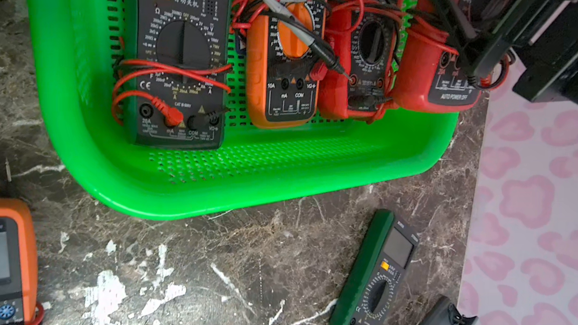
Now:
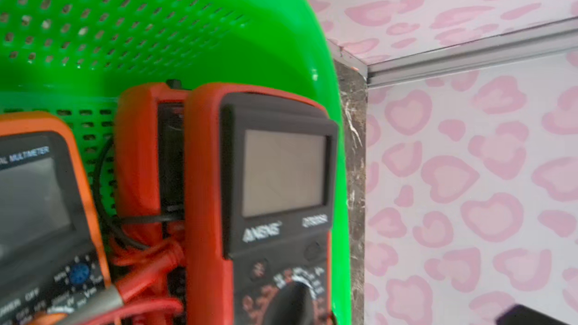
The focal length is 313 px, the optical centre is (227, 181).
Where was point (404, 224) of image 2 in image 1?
[527, 127]
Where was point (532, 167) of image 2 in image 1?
out of view
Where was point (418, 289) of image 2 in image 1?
[535, 189]
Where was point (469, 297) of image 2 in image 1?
out of view
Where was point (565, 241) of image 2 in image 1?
out of view
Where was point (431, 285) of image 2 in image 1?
[550, 184]
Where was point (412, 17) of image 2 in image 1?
out of view
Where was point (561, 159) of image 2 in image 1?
out of view
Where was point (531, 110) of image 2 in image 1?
out of view
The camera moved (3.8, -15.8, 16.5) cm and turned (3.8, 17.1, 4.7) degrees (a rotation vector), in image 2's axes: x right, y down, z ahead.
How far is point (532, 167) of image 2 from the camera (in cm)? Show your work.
Same point in image 1: out of view, so can't triangulate
Depth by eye ~ 43.9 cm
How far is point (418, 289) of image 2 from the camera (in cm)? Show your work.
Same point in image 1: (535, 189)
Lens distortion: small, but non-square pixels can throw off triangulation
Depth by eye ~ 54.2 cm
